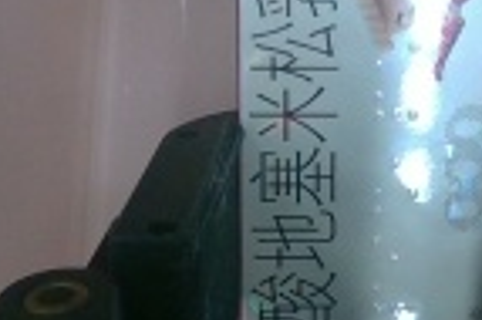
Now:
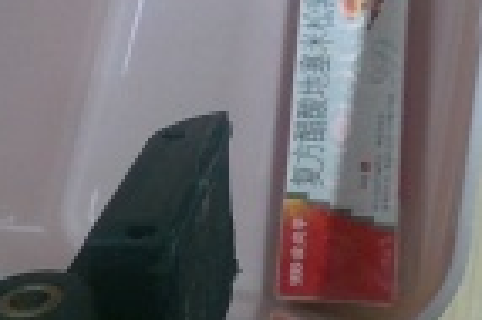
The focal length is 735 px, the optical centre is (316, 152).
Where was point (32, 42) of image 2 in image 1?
[24, 199]
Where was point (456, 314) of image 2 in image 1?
out of view
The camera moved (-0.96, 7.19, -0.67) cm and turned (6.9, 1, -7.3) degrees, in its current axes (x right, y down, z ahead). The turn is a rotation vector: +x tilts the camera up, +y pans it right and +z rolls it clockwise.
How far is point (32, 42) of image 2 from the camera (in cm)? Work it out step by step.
Same point in image 1: (24, 199)
Lens distortion: small
Without the rotation = (24, 199) rotated by (-6.9, -1, 7.3) degrees = (-4, 250)
Shift in y = 250 - 42 = 208 px
Pixels from centre = 250 - 152 = 98 px
Depth = (focal length * move down - pixels from centre * move ahead) / shift = (735 * 7.19 - 98 * (-0.67)) / 208 = (5284.65 - (-65.66)) / 208 = 5350.31 / 208 = 25.7 cm
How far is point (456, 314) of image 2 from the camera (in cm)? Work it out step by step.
Same point in image 1: out of view, so can't triangulate
Depth ~ 26.6 cm
